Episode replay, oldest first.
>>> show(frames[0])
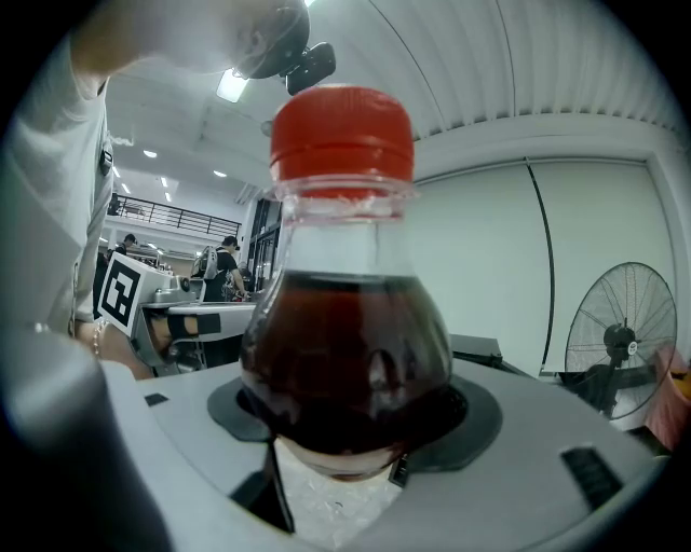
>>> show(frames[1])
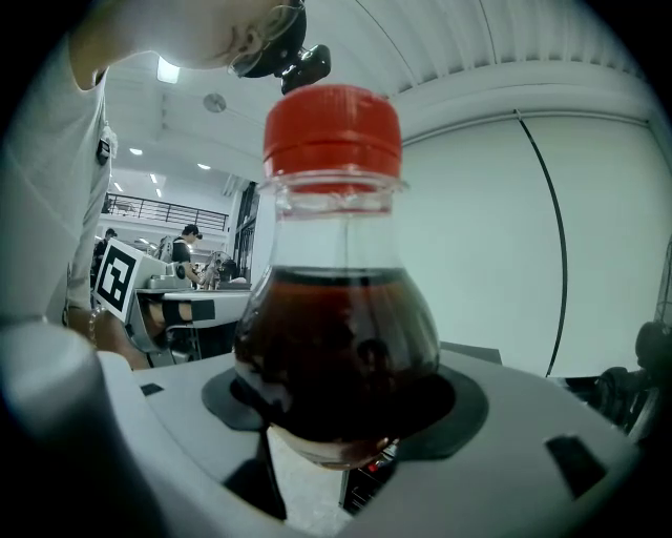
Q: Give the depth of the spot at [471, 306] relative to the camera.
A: 0.86 m
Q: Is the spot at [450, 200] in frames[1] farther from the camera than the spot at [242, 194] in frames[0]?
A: no
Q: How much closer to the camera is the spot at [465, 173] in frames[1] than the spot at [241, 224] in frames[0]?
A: 5.35 m
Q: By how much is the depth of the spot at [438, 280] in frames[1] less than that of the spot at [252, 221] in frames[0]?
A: 4.93 m
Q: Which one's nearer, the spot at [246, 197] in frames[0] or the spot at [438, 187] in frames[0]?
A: the spot at [438, 187] in frames[0]
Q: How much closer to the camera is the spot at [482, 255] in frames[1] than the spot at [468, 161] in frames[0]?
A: 0.35 m
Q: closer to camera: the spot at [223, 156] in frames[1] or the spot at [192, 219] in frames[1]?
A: the spot at [223, 156] in frames[1]
